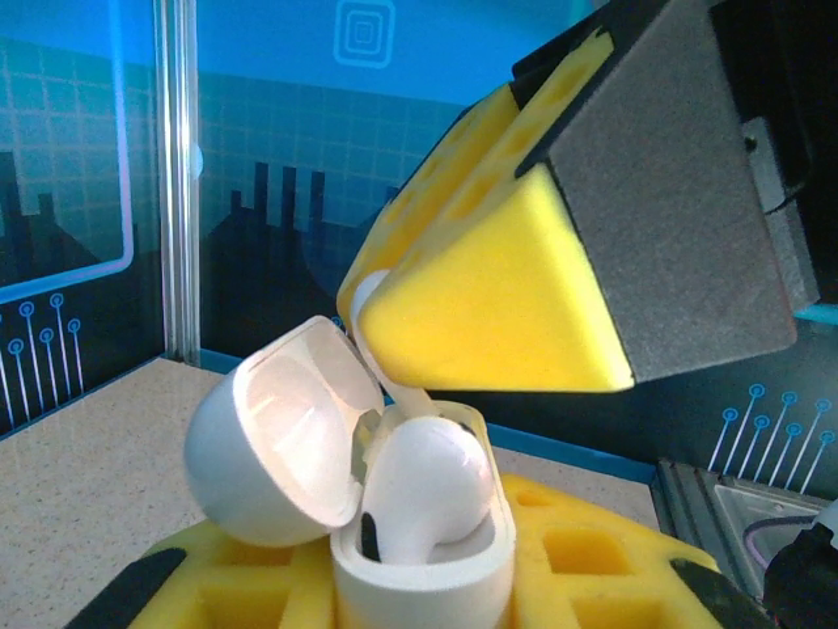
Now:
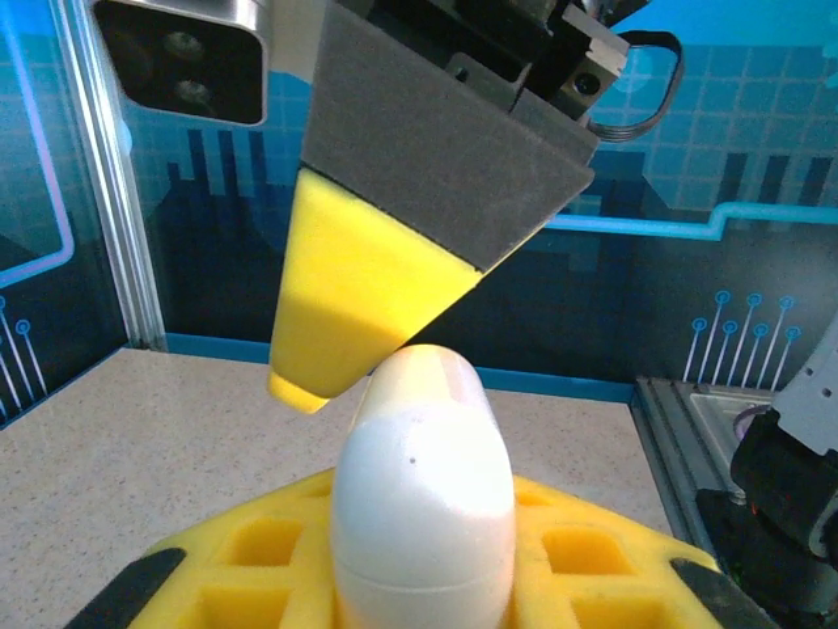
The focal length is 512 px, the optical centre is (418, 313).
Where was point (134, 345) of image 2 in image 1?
[169, 356]
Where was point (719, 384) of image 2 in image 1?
[745, 479]
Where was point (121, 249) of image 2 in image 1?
[174, 263]
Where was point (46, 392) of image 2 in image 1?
[83, 390]
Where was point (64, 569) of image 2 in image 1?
[78, 570]
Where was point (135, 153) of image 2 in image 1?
[203, 177]
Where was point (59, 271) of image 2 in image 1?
[116, 278]
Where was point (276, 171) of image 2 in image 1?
[332, 210]
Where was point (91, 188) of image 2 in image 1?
[158, 203]
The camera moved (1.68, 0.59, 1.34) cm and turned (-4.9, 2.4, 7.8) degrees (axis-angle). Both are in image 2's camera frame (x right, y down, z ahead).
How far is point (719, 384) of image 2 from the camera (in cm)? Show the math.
Same point in image 1: (745, 479)
Lens distortion: small
Corrected for the turn = (745, 479) rotated by (4.9, -2.4, -7.8) degrees = (725, 386)
Parallax in x = 725 − 719 = 6 px, too small to triangulate
Estimated depth ≈ 66.2 cm
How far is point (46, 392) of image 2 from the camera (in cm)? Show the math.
Same point in image 1: (83, 390)
Lens distortion: small
Corrected for the turn = (83, 390) rotated by (4.9, -2.4, -7.8) degrees = (67, 394)
Parallax in x = 67 − 46 = 21 px
Pixels from centre = 67 − 418 = -351 px
Depth = (focal length × move right − pixels from centre × move ahead) ÷ parallax = (512 × 1.68 − (-351) × 1.34) ÷ 21 = (860.16 − (-470.34)) ÷ 21 = 1330.5 ÷ 21 = 63.4 cm
